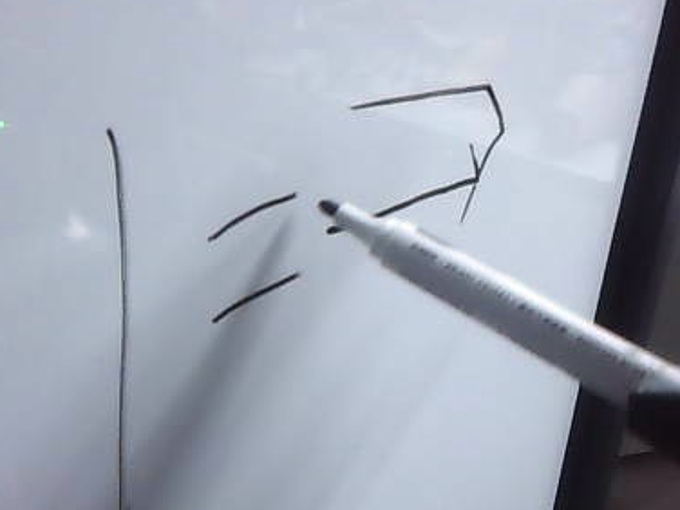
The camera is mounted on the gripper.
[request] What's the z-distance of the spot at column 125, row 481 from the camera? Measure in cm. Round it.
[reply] 25 centimeters
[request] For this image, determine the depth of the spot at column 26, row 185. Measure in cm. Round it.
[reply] 19 centimeters
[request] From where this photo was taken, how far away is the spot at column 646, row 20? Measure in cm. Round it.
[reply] 36 centimeters
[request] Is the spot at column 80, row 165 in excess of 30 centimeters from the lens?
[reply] No
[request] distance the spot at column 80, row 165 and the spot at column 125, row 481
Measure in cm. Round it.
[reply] 10 centimeters
